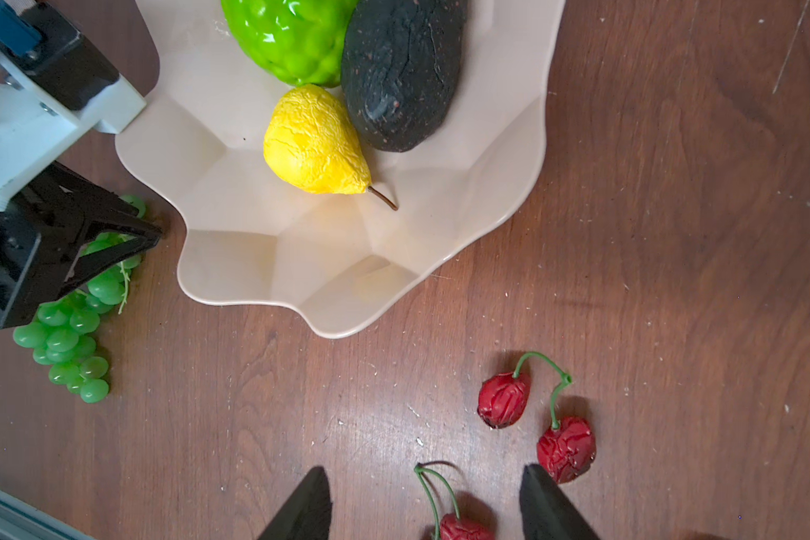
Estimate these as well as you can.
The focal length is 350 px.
Query: Suppose the gripper extends 6 centimetres forward. Do the fingertips end up beyond the point level with the dark avocado?
Result: No
Query: In this photo, is the gripper on the left or the right side of the fruit bowl located at column 327, row 256?
Result: Right
Query: Down or up: in the picture, where is the fruit bowl located at column 327, row 256 compared with the dark avocado?
Result: Down
